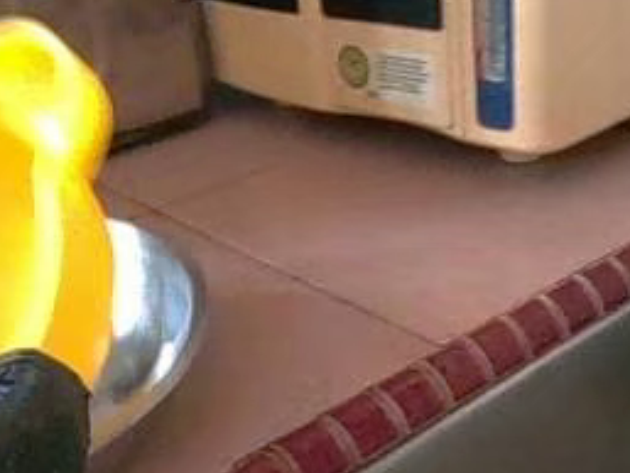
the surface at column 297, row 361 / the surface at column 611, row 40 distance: 7.4 inches.
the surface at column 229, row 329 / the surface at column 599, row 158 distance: 7.6 inches.
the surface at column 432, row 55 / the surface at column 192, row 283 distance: 6.4 inches.
